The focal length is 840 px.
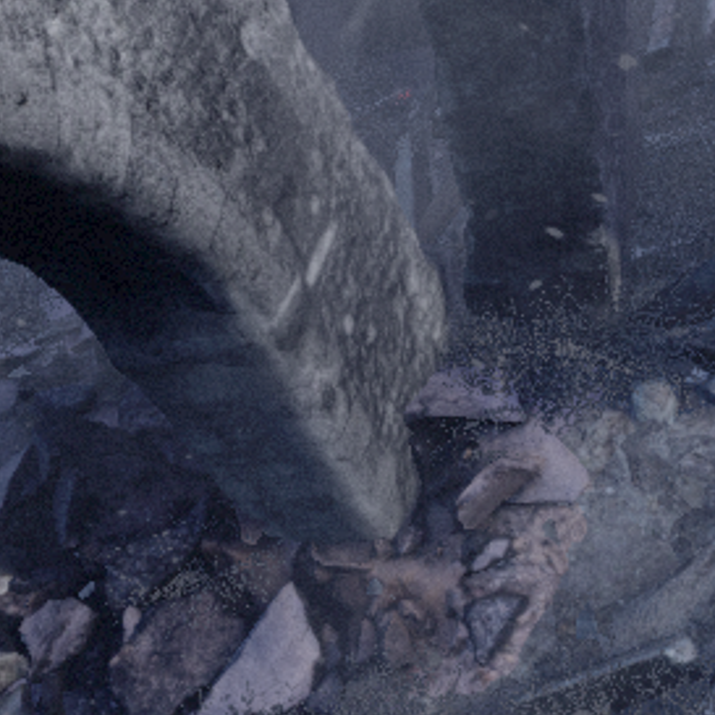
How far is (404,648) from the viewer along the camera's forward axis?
12.6 feet

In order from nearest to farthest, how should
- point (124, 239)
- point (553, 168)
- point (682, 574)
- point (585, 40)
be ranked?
point (124, 239), point (682, 574), point (585, 40), point (553, 168)

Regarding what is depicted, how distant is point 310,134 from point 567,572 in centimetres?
230

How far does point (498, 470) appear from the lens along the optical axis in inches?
166

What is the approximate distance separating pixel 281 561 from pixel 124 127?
90.3 inches

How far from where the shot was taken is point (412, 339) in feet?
15.7

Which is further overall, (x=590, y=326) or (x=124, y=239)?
(x=590, y=326)

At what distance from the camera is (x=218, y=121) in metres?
3.40

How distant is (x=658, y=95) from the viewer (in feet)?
22.4

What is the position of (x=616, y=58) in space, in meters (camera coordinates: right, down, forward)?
(1.52, -1.65, 5.08)

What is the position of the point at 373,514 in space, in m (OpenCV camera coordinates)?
(0.09, 0.82, 4.27)

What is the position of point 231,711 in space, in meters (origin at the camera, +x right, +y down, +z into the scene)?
(-0.59, 1.67, 3.84)

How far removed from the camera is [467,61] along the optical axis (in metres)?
4.81

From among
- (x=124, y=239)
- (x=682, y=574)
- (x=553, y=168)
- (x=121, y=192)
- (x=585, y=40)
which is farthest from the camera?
(x=553, y=168)

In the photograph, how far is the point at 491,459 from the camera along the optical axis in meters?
4.53

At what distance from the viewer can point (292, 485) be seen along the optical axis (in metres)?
4.24

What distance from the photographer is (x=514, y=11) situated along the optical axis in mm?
4527

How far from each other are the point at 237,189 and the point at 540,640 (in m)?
2.31

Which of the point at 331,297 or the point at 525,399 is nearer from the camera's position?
the point at 331,297

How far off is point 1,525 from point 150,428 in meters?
1.06

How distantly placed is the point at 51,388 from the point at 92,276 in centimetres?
219

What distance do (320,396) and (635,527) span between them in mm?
1664
